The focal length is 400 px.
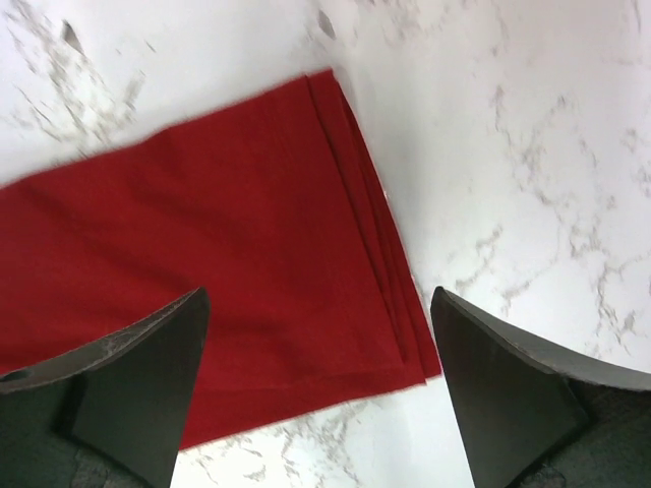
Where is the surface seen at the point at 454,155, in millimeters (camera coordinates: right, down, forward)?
(67, -46, 203)

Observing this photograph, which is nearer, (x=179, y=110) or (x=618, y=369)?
(x=618, y=369)

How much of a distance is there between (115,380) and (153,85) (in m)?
0.167

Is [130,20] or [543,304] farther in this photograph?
[543,304]

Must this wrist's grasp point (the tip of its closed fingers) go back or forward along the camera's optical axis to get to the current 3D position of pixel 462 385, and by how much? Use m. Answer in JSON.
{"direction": "back", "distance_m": 0.032}

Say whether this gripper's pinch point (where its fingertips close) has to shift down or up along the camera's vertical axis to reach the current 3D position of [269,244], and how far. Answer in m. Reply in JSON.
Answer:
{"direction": "up", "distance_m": 0.021}

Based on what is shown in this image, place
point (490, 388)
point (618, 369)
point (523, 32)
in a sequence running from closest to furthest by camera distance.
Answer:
point (618, 369) < point (490, 388) < point (523, 32)

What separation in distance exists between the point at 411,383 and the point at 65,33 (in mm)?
262

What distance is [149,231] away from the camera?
0.217 m

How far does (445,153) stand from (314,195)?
0.070 meters

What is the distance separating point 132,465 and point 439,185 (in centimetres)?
17.6

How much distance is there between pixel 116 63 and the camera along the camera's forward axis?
0.200 m

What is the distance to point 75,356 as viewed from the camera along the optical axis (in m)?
0.087

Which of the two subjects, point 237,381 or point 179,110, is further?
point 237,381

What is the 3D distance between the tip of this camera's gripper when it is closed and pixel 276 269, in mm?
69

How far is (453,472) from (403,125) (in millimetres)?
212

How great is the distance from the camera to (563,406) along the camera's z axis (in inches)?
2.68

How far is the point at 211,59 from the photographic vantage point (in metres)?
0.197

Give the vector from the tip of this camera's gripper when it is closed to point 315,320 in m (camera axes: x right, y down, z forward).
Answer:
(-0.002, 0.021, 0.072)

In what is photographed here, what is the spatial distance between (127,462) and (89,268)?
0.164 metres

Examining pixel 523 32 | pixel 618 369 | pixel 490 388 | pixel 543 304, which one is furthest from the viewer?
pixel 543 304

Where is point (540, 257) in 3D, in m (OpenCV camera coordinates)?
(0.117, 0.007, 0.213)

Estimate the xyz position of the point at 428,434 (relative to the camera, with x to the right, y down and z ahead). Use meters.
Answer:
(0.064, 0.116, 0.240)

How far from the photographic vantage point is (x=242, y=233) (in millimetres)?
214

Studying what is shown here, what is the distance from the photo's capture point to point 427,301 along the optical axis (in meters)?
0.221

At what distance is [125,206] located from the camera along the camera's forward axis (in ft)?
0.703

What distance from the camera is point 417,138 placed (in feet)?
0.663
